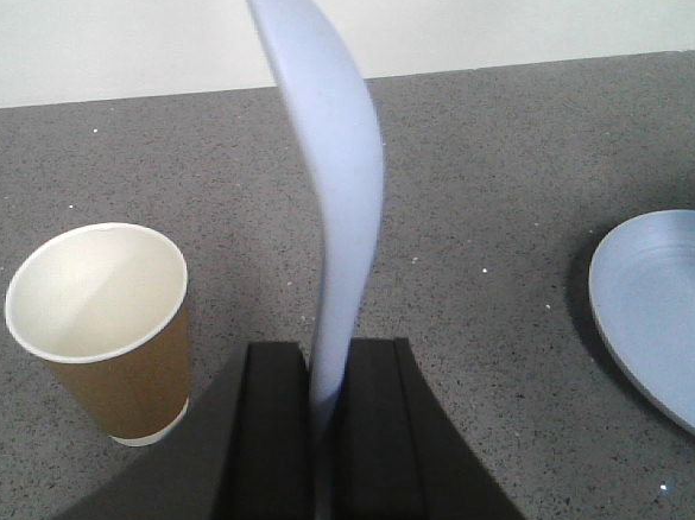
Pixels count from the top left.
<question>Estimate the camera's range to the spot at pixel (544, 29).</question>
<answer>68.5 centimetres</answer>
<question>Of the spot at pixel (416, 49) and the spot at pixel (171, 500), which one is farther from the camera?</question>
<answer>The spot at pixel (416, 49)</answer>
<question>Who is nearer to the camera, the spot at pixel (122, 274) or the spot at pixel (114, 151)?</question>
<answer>The spot at pixel (122, 274)</answer>
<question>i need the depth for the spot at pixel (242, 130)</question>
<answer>59.8 centimetres</answer>
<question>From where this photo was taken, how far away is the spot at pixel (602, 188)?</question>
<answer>57.5 centimetres</answer>
